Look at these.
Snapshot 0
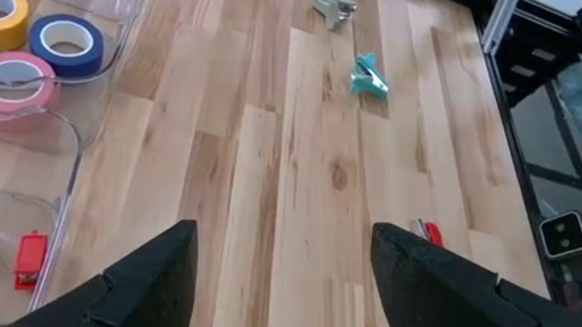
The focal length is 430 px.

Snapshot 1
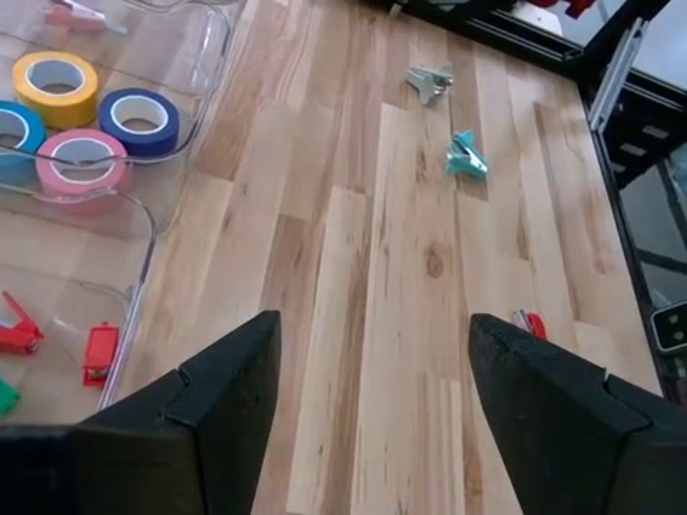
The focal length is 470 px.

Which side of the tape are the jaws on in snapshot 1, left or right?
Right
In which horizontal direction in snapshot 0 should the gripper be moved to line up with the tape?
Left
